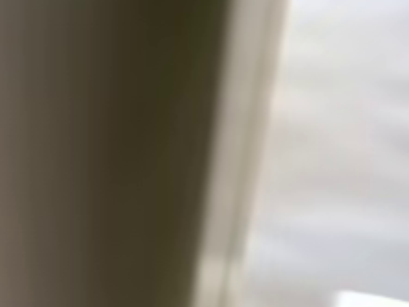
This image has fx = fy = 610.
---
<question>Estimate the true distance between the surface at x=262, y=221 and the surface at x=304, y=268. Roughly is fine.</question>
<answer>Approx. 5cm</answer>
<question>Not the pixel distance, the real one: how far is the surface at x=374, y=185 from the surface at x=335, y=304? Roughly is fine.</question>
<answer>Approx. 10cm</answer>
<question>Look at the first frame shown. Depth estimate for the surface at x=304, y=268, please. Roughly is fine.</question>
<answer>Approx. 49cm</answer>
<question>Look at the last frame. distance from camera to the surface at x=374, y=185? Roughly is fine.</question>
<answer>Approx. 47cm</answer>
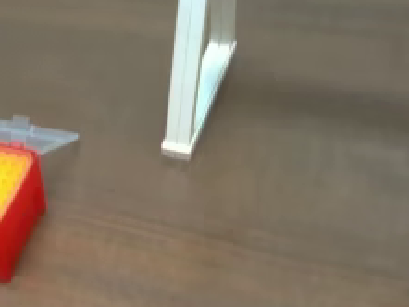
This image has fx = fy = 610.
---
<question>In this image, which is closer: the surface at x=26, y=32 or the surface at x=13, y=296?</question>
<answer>The surface at x=13, y=296</answer>
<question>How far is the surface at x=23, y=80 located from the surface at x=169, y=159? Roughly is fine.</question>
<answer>Approx. 19cm</answer>
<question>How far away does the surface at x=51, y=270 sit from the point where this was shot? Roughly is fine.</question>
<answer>Approx. 44cm</answer>
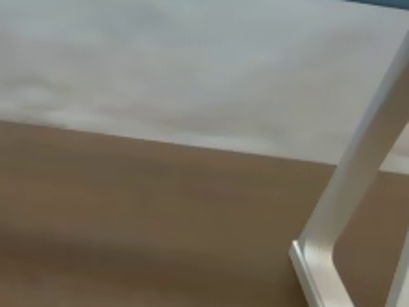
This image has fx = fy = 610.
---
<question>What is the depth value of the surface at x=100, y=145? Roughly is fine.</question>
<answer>Approx. 60cm</answer>
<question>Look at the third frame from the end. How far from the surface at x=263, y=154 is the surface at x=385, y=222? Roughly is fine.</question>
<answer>Approx. 10cm</answer>
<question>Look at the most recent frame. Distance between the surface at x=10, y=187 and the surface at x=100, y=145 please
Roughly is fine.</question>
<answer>Approx. 13cm</answer>
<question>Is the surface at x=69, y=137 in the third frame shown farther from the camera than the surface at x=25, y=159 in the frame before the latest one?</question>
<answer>Yes</answer>
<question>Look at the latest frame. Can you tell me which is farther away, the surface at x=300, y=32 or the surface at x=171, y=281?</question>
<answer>The surface at x=300, y=32</answer>
